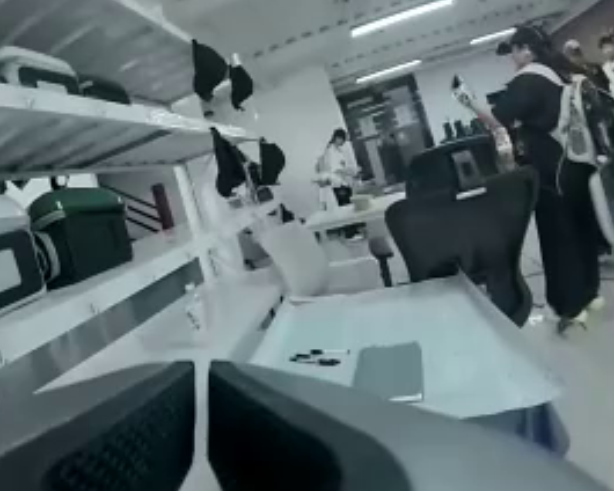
- Find the depth of the spot at (72, 353). Answer in inches. Write numbers in words.
- one hundred two inches
- Tell me if the notebook near (390, 371) is nearer to the camera than 70 inches. Write 1 for yes and 0 for no.
- 1
- Is the spot at (195, 357) more distant from the camera than 80 inches? Write 1 for yes and 0 for no.
- 0
